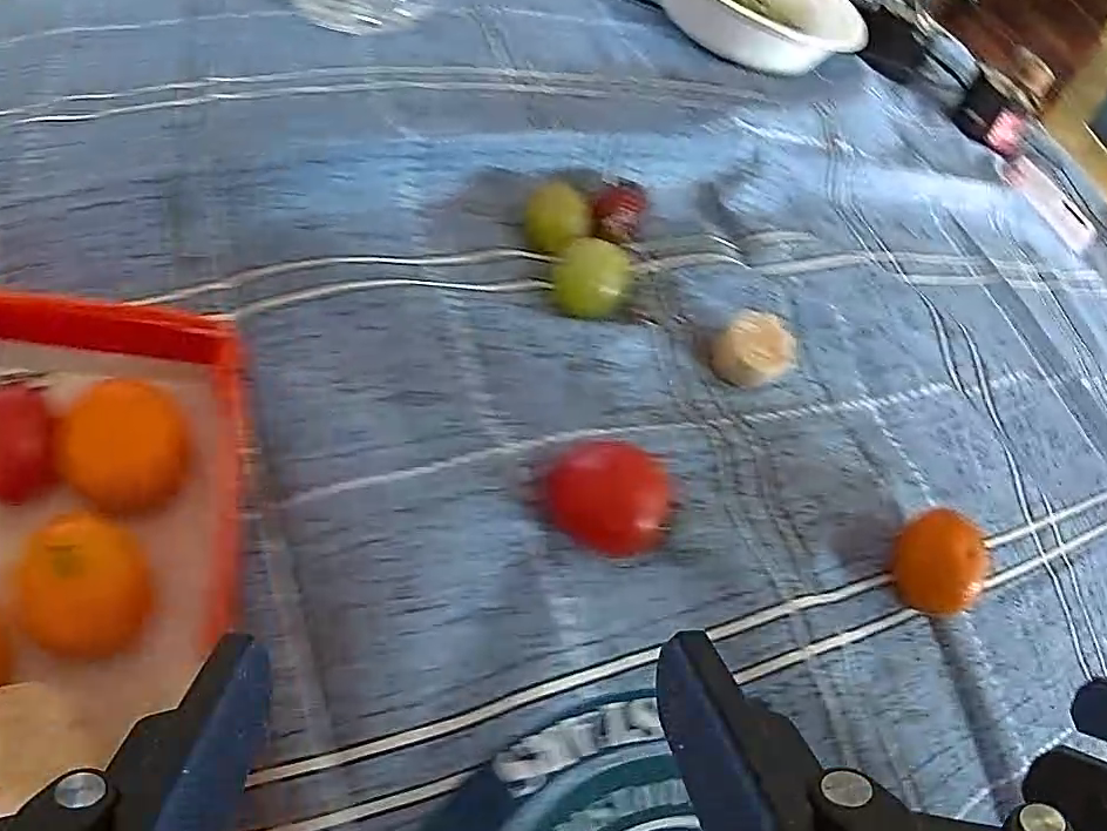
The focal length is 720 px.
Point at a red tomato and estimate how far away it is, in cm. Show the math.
Position in the image: (605, 493)
Endpoints: (552, 466), (666, 523)
Size in the image = √((666 − 552)² + (523 − 466)²) = 127 px
True size ≈ 3.5 cm
Distance = focal length × true size ÷ size in the image = 720 × 3.5 ÷ 127 = 19.8 cm
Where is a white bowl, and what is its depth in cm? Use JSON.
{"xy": [827, 21], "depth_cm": 36.4}
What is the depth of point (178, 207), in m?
0.232
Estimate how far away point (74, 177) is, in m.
0.246
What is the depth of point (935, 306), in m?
0.296
